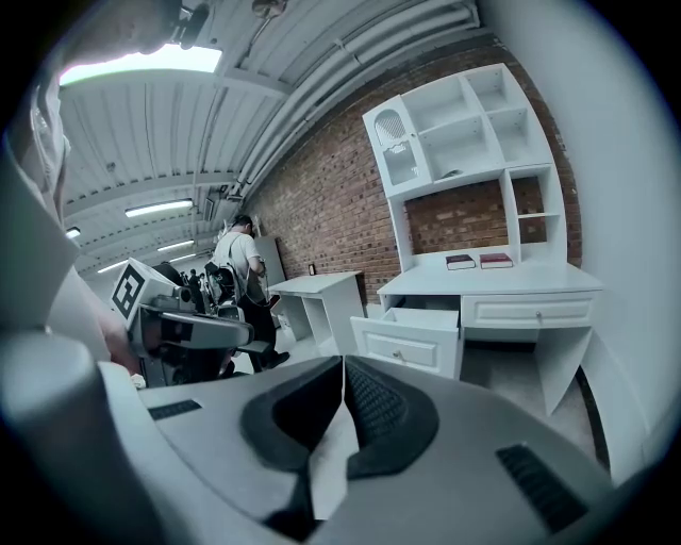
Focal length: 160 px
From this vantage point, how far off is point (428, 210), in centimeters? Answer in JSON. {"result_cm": 111}
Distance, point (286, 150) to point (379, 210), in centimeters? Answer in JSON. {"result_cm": 176}
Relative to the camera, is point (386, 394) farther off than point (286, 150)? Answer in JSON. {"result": false}
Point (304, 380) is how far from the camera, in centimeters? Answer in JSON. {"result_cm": 7}
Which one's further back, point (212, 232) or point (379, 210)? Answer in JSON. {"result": "point (212, 232)"}
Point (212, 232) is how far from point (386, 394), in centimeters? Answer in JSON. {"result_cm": 635}
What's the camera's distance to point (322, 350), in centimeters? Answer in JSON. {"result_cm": 158}
